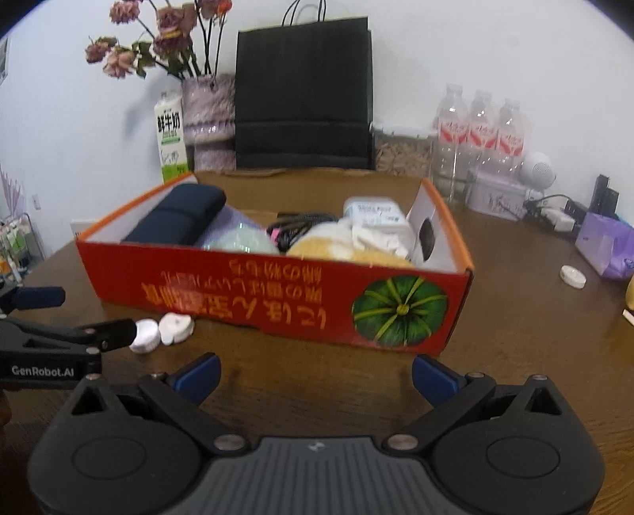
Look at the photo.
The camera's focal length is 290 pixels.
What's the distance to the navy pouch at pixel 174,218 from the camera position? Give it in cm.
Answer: roughly 25.6cm
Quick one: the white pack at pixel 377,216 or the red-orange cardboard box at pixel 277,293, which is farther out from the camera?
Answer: the white pack
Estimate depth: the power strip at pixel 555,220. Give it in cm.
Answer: roughly 40.6cm
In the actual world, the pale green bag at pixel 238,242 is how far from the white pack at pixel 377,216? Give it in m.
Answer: roughly 0.150m
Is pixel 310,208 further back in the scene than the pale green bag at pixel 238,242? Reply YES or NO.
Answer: YES
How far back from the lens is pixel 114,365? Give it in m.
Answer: roughly 0.181m
